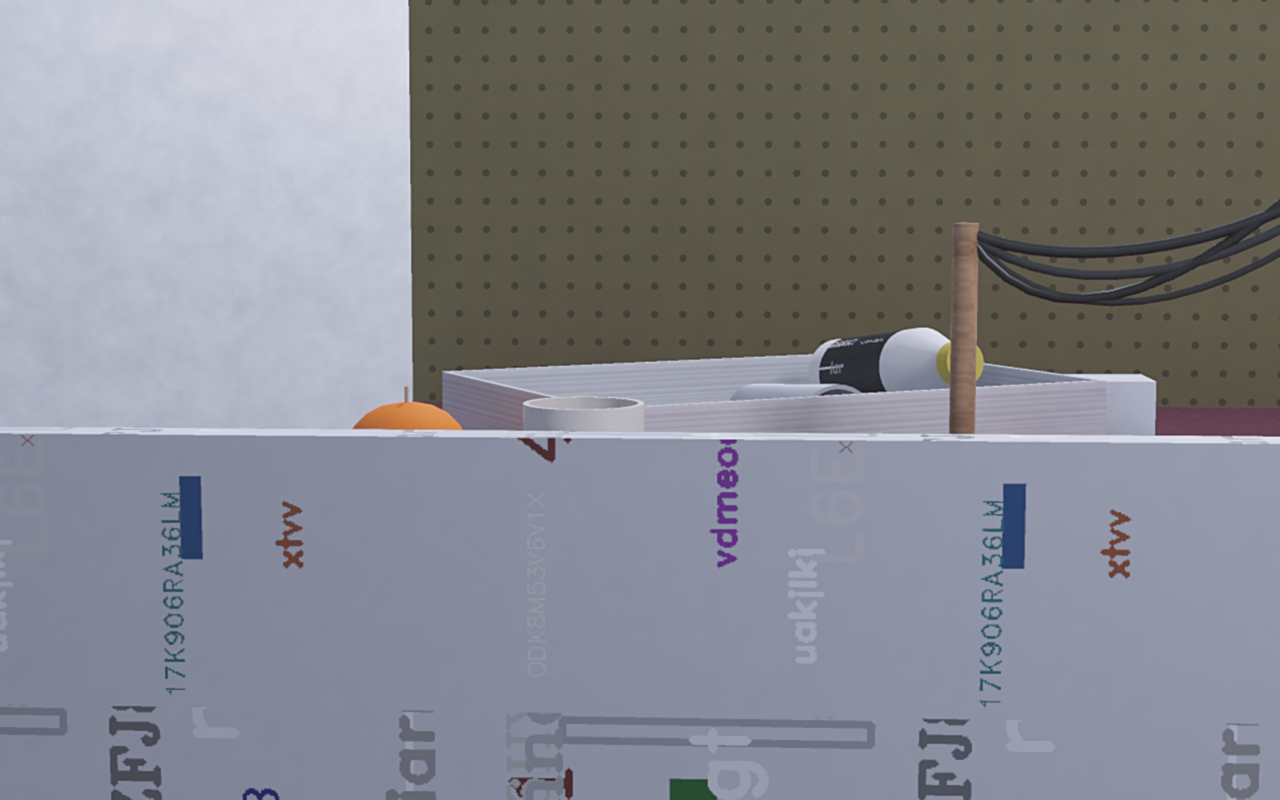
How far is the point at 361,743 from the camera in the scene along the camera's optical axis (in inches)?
32.37

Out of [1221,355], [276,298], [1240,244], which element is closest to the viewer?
[1240,244]

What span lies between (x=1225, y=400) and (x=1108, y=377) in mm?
383

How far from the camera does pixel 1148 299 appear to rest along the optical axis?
1.188 metres

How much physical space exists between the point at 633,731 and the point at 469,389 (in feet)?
2.213

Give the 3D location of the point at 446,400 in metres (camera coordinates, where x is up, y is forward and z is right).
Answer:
(0.000, 1.506, -0.136)

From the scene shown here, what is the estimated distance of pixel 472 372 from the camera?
1516 mm

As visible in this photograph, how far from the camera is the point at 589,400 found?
46.45 inches

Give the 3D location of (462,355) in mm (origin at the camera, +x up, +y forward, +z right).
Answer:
(41, 1990, -165)

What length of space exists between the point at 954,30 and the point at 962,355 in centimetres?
79.4

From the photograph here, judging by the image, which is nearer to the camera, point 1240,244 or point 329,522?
point 329,522

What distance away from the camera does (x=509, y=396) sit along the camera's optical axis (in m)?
1.405

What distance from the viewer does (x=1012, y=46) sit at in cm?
192.9

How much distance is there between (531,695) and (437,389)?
1195mm

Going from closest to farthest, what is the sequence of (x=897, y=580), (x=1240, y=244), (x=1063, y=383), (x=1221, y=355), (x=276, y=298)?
(x=897, y=580)
(x=1240, y=244)
(x=1063, y=383)
(x=1221, y=355)
(x=276, y=298)

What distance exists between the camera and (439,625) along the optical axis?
0.815 metres

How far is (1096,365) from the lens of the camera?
77.00 inches

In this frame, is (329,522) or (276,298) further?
(276,298)

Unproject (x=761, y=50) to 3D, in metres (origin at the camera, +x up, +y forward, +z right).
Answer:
(0.318, 1.943, 0.111)

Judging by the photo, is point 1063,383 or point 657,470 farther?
point 1063,383

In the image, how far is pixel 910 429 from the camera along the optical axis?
4.532 feet

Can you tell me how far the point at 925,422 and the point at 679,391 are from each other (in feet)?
0.852

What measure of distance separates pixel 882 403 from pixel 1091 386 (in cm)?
16.8
